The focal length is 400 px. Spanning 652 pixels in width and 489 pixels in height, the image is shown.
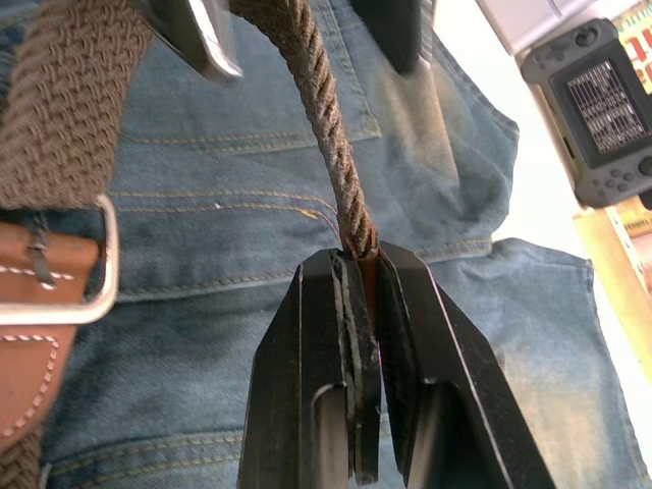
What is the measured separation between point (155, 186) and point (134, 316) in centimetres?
5.8

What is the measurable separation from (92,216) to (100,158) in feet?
0.088

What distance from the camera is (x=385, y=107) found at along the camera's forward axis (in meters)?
0.302

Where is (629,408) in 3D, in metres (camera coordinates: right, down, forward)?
(0.300, 0.167, 0.392)

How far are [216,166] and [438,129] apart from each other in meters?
0.196

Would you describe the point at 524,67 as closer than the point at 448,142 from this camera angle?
No

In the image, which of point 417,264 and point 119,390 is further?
point 119,390

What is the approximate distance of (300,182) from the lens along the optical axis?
0.219 m

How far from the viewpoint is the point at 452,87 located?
394mm

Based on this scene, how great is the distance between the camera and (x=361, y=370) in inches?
2.46

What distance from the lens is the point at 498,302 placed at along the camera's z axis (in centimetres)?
28.3

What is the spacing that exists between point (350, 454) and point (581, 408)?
0.348m

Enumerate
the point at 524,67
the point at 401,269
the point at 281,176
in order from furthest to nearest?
the point at 524,67 → the point at 281,176 → the point at 401,269

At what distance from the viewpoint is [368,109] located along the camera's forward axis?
29.3 cm

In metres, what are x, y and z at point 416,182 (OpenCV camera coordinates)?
(0.065, -0.041, 0.289)

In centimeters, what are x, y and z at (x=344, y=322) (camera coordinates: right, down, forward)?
(0.3, 1.4, 6.9)

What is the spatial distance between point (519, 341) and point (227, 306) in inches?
8.91

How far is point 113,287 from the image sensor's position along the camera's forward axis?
0.129 metres

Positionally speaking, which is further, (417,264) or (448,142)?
(448,142)

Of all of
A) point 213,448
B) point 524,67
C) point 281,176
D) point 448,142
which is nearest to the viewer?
point 213,448

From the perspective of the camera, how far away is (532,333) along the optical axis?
0.310 m

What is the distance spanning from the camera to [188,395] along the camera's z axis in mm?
150

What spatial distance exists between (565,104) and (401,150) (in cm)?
36.3
